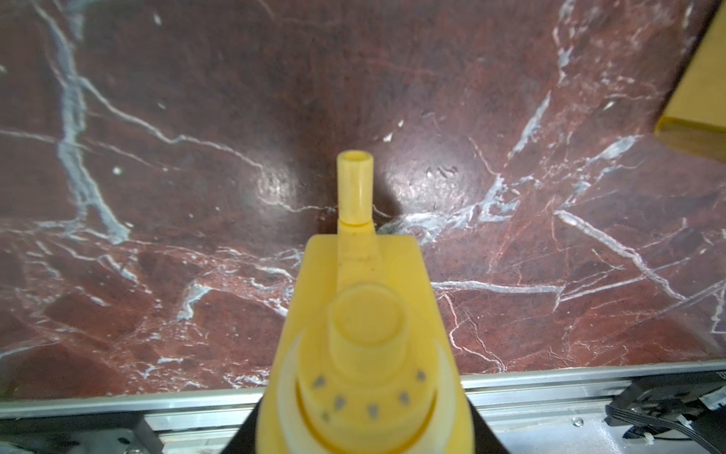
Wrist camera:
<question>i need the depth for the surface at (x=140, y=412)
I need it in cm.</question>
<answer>18.3 cm.</answer>
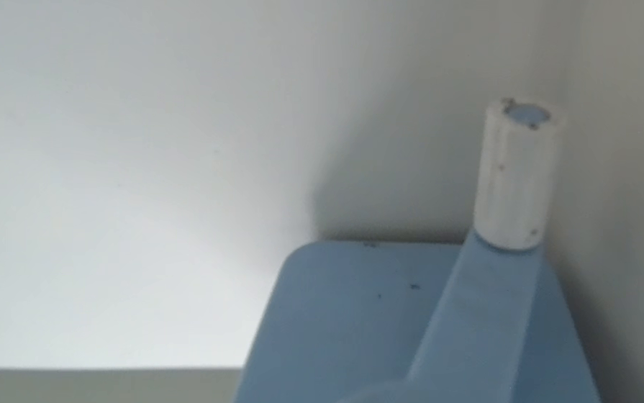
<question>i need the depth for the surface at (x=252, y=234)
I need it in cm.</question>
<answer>11.0 cm.</answer>
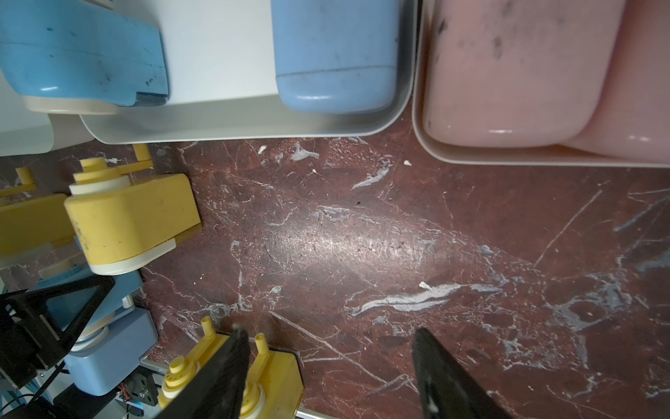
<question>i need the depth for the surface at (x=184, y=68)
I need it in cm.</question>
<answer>20.4 cm.</answer>
